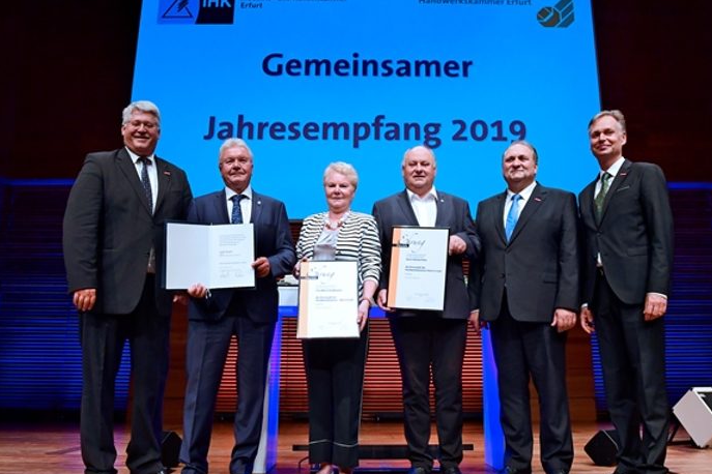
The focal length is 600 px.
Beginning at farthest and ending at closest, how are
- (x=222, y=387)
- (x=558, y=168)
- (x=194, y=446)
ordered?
(x=222, y=387) > (x=558, y=168) > (x=194, y=446)

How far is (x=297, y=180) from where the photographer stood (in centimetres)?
429

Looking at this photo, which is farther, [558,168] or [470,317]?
[558,168]

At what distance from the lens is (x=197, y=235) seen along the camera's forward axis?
8.48ft

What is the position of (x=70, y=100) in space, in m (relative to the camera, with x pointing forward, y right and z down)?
(5.92, -2.79, -1.33)

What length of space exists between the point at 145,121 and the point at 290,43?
6.82 ft

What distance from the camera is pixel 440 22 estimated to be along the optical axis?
4.59 metres

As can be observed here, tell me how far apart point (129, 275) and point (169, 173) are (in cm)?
53

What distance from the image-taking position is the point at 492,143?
4.30 metres

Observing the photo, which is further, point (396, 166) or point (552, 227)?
point (396, 166)

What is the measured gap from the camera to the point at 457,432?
2.74 m

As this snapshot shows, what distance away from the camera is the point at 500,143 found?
430 cm

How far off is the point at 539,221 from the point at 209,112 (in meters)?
2.65

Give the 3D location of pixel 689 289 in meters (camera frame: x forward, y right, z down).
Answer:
(5.96, 3.35, 0.53)

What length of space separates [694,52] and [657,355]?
15.1 ft

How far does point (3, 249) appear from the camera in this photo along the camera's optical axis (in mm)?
5941

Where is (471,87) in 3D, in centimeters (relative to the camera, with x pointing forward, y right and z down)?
(443, 85, -110)

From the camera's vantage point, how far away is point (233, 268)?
257 centimetres

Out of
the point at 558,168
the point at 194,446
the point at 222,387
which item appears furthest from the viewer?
the point at 222,387

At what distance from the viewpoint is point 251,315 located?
8.66ft

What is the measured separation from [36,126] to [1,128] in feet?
1.00

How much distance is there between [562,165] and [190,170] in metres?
2.63

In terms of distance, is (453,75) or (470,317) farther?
(453,75)
